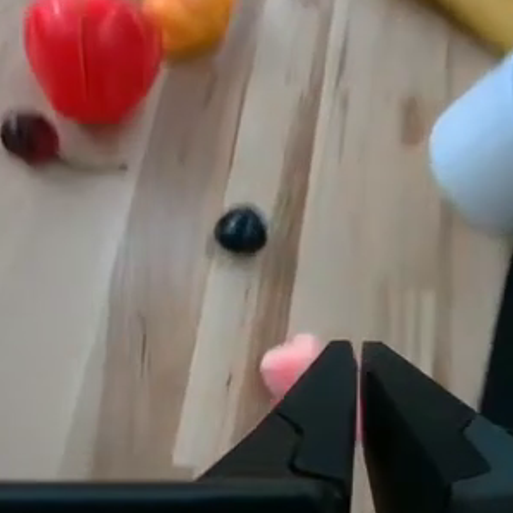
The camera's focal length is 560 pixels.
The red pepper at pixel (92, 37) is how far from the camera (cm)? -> 23.0
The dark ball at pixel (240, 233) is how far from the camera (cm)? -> 26.5
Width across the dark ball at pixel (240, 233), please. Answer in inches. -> 1.0
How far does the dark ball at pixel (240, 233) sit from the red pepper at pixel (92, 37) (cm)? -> 10.4
